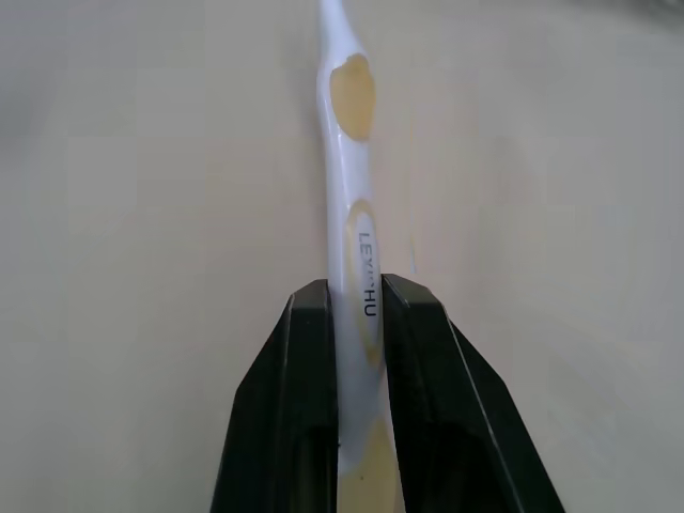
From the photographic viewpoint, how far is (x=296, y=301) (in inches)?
2.92

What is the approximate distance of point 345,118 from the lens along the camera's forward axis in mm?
107

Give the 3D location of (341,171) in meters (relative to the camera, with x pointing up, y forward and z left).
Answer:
(0.020, 0.103, -0.001)

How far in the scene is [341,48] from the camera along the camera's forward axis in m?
0.11

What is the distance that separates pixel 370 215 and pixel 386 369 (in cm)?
3.5

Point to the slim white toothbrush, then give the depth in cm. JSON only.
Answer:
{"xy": [352, 203], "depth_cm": 9.7}

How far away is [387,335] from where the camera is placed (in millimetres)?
82

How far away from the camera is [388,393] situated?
8.8cm

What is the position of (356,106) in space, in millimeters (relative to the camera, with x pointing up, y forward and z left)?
(39, 109, -5)

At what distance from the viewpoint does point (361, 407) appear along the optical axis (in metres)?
0.08

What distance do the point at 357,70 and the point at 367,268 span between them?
0.06 meters

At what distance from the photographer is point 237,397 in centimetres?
6.3

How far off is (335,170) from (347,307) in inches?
1.45

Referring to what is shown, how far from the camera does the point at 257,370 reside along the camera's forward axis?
6.5 cm
